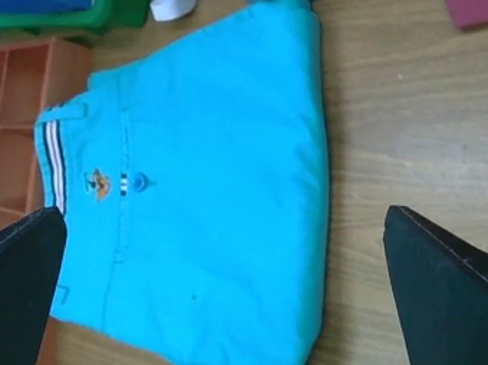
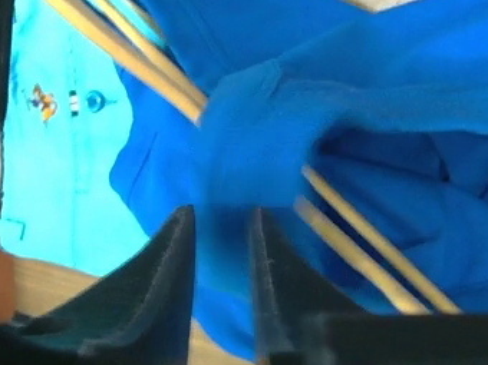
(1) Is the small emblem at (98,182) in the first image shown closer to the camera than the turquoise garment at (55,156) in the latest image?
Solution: no
